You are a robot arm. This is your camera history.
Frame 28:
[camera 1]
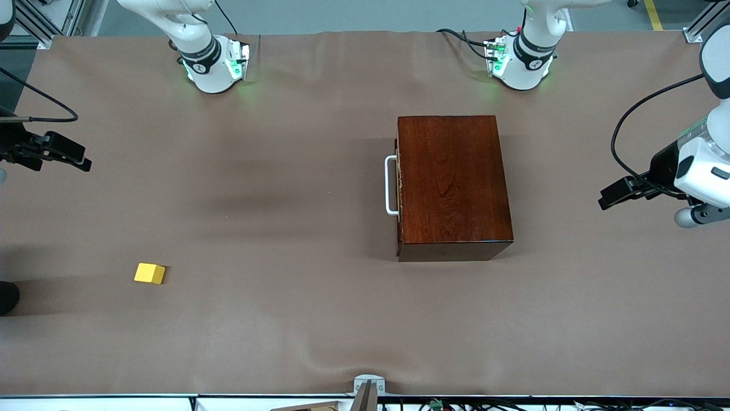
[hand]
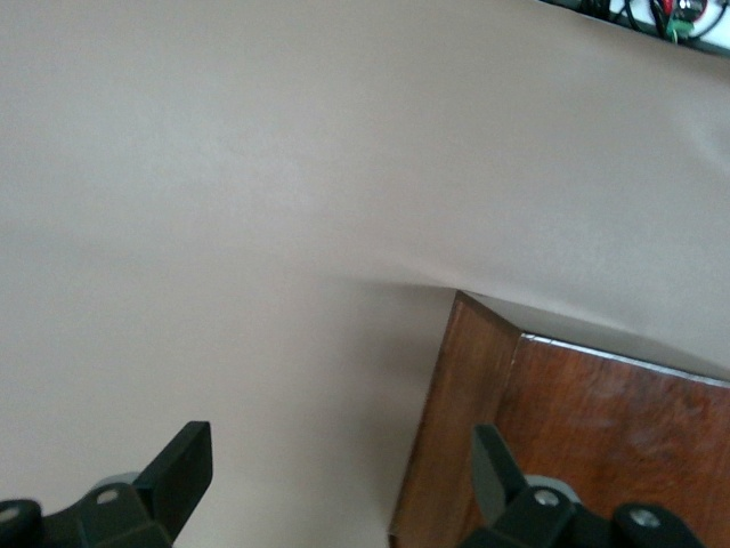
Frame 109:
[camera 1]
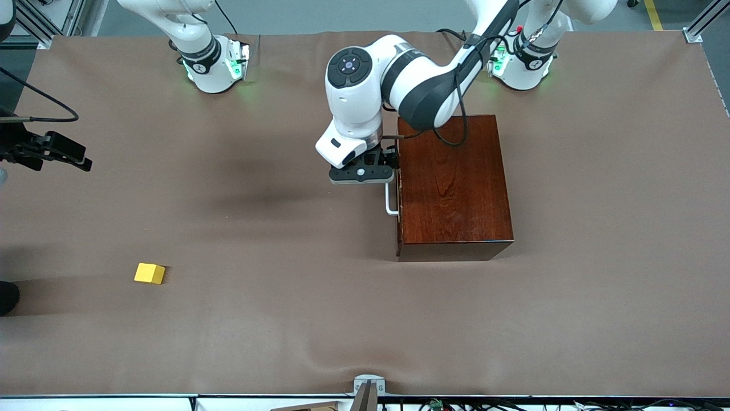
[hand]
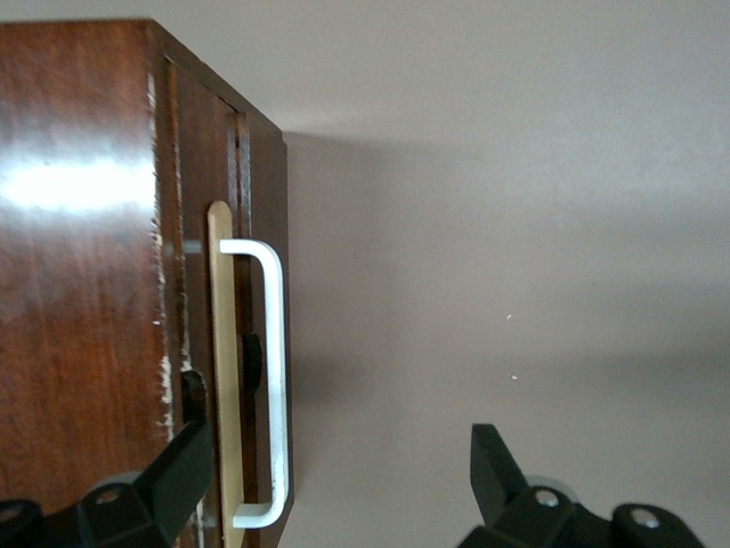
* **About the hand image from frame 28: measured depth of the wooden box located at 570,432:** 0.358 meters
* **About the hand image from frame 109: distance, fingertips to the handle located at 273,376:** 0.092 meters
